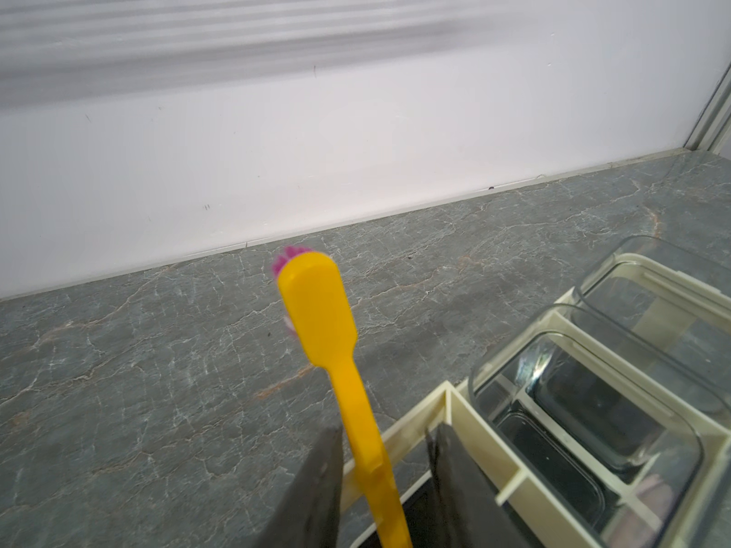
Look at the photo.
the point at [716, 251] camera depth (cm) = 31
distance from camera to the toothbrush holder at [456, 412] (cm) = 12
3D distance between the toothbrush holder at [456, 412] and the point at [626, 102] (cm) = 55
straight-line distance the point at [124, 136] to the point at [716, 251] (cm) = 63
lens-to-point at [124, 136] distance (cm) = 33
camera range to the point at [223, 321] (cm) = 31
